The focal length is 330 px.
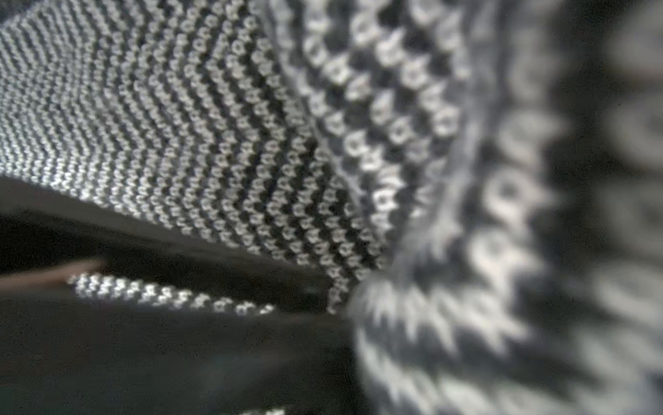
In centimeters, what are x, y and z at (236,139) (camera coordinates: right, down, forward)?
(-3.7, -2.5, 13.8)

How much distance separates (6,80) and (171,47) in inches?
6.77

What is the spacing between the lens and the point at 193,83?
14.7 centimetres

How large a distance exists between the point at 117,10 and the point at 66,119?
74 mm

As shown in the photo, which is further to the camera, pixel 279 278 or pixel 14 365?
pixel 279 278

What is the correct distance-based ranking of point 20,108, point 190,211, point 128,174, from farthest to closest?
point 20,108, point 128,174, point 190,211

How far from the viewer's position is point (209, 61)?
0.14 m

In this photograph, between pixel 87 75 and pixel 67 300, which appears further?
pixel 87 75

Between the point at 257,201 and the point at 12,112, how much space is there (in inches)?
8.59

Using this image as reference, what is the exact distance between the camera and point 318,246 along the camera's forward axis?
4.93 inches

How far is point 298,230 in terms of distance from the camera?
130mm

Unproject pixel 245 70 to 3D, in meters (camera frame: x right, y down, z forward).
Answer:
(-0.033, -0.050, 0.133)

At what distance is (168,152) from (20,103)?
6.03 inches

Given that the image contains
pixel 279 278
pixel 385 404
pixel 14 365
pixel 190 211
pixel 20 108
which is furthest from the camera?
pixel 20 108

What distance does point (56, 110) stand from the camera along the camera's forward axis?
0.21m

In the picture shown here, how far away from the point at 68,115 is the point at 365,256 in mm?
194

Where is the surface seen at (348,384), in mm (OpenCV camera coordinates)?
(4, 36, 71)

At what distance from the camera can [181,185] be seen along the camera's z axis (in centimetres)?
15.7

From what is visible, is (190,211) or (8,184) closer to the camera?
(8,184)

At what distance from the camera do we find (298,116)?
12.3cm

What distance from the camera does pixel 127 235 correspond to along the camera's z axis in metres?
0.07

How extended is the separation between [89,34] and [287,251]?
0.15 metres

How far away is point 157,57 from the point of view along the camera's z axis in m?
0.16
